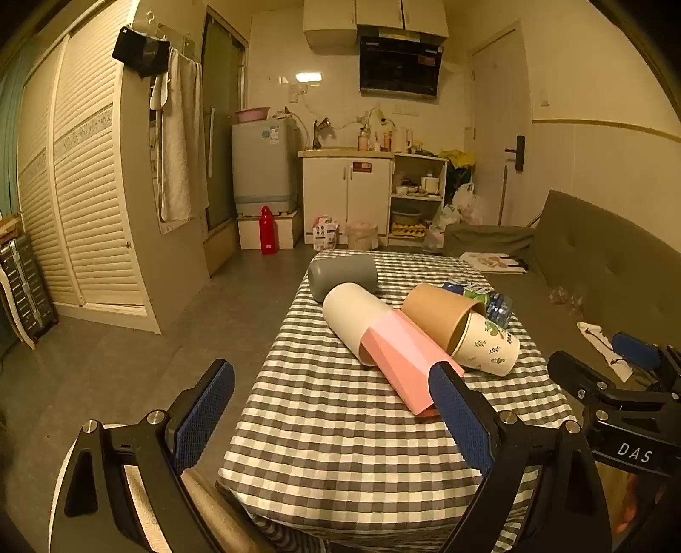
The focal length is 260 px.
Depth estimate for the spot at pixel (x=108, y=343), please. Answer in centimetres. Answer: The camera is separated from the spot at pixel (x=108, y=343) by 101.4 centimetres.
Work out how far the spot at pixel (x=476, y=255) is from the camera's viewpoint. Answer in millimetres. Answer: In camera coordinates, the spot at pixel (x=476, y=255) has a depth of 1178 millimetres.
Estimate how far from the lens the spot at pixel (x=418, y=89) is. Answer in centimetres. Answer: In this image, the depth of the spot at pixel (x=418, y=89) is roughly 176.0 centimetres.
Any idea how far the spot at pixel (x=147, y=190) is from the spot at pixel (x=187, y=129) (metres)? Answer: Straight-line distance, the spot at pixel (x=147, y=190) to the spot at pixel (x=187, y=129): 0.446 metres.
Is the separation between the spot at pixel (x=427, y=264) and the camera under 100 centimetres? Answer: yes
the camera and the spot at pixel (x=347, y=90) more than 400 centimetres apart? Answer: no
